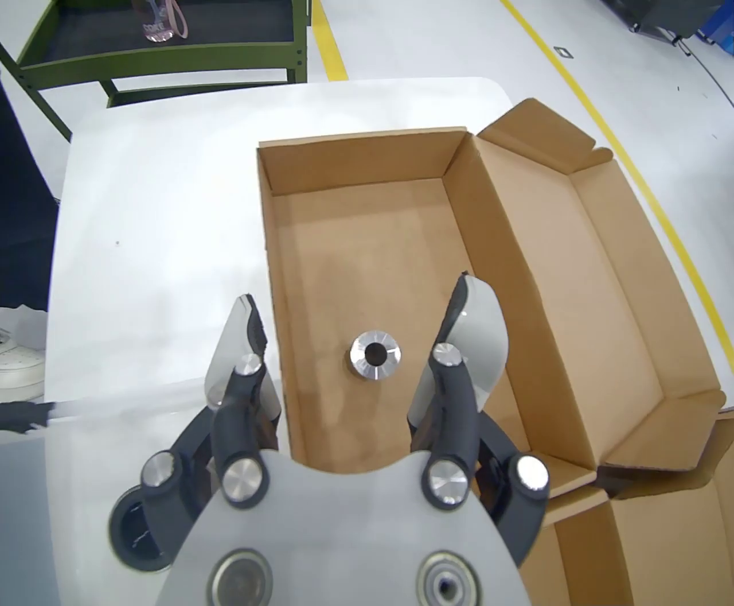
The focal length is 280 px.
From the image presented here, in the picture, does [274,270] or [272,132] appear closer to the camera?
[274,270]

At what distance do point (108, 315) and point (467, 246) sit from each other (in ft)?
1.21

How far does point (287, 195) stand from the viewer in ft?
0.99

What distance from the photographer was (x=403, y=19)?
145.9 centimetres

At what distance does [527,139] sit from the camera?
0.939 feet

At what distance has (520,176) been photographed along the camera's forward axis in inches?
11.13

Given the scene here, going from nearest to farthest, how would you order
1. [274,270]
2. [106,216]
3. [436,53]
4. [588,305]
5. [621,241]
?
[274,270] → [588,305] → [106,216] → [621,241] → [436,53]

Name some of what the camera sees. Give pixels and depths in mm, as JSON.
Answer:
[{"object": "silver metal sleeve", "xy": [375, 356], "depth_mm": 208}]

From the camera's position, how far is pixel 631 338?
11.27 inches

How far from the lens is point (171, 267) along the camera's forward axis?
0.27 metres

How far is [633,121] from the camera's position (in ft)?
4.56

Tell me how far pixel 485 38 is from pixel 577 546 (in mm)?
2162

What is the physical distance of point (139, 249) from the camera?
27.3 cm

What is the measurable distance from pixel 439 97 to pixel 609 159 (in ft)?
0.81

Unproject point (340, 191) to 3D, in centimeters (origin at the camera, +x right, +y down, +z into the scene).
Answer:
(-2.1, -10.9, 30.9)

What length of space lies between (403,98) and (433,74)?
1.28 m

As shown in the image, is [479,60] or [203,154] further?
[479,60]

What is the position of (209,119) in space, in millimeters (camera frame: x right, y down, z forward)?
(-185, -209, 331)
